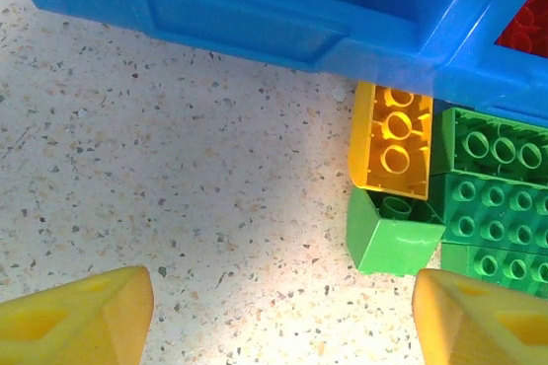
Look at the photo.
1. Turning the camera which way, right or left, would fail to move the small green brick @ (527, 272) toward the centre of the frame?
Left
2. To fix the centring error on the small green brick @ (527, 272), should the camera be rotated right or left?
Right
3. To centre the translucent blue plastic bin @ (398, 0) by trimming the frame, which side should I trim, left or right?
Left
4. After applying np.flipud to the image, which would appear lower, the green lego @ (393, 232) or the yellow lego @ (391, 126)?
The yellow lego
5. If the robot grabbed at the view's centre and missed the translucent blue plastic bin @ (398, 0), on which side of the translucent blue plastic bin @ (398, 0) did that attempt land, right or left?
Left
